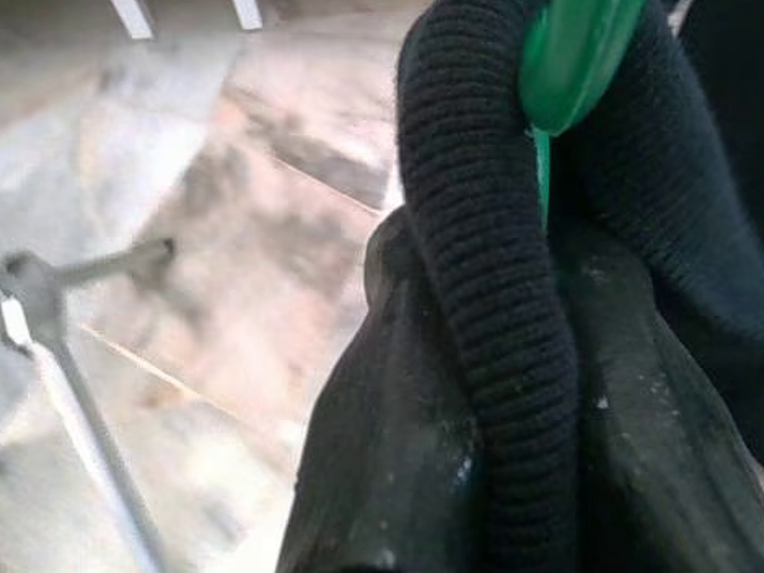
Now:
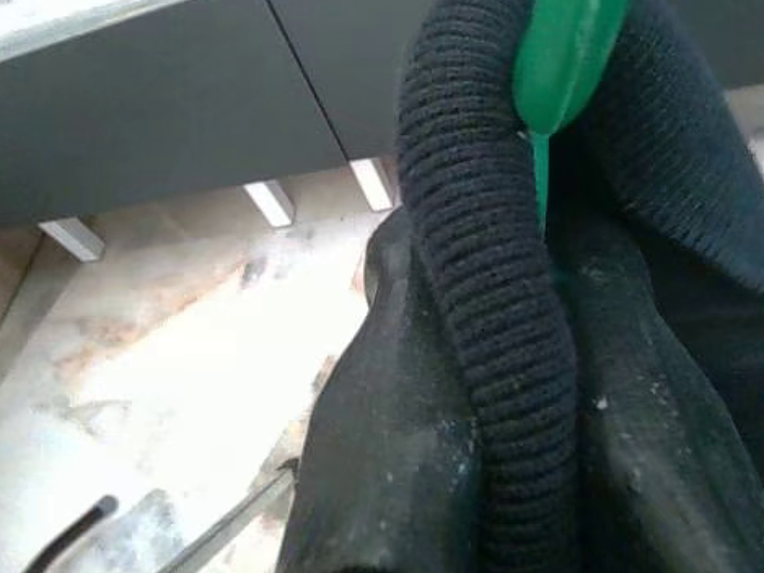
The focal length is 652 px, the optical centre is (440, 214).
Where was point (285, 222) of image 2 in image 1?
[147, 35]
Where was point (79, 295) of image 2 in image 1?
out of view
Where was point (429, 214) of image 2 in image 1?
on the gripper
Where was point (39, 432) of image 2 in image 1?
out of view
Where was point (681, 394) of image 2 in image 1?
on the gripper
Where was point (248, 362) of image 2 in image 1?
[110, 158]
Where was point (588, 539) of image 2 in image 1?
on the gripper
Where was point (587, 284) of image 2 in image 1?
on the gripper
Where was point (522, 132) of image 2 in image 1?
on the gripper
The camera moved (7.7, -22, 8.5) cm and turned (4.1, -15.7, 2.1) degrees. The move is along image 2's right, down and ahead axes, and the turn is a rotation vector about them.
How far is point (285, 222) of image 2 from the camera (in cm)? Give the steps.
In image 1: (147, 35)
Lens distortion: small
Corrected for the turn = (147, 35) rotated by (-4.1, 15.7, -2.1) degrees = (341, 103)
Shift in y = 103 - 222 = -119 px
Pixels from centre = 103 - 214 = -111 px
Depth = (focal length · move down - pixels from centre · move ahead) / shift = (652 · (-22) - (-111) · 8.5) / (-119) = (-14344 - (-943.5)) / (-119) = -13400.5 / (-119) = 112.6 cm
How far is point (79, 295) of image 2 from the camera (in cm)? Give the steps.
In image 1: out of view, so can't triangulate
Depth ≈ 115.7 cm
